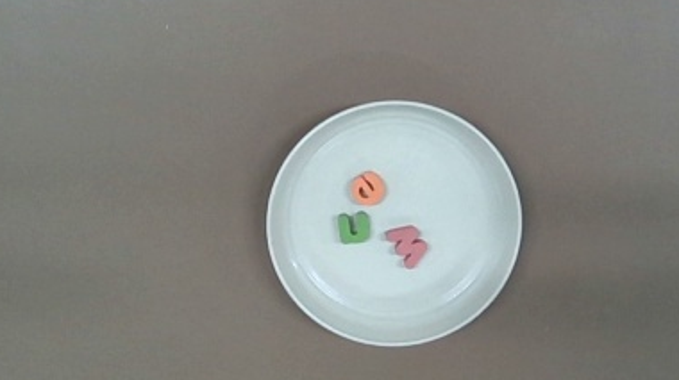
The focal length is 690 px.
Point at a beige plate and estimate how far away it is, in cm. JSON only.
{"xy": [333, 286], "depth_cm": 56.7}
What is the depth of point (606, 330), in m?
0.585
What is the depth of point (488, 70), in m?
0.539
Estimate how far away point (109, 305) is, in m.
0.573
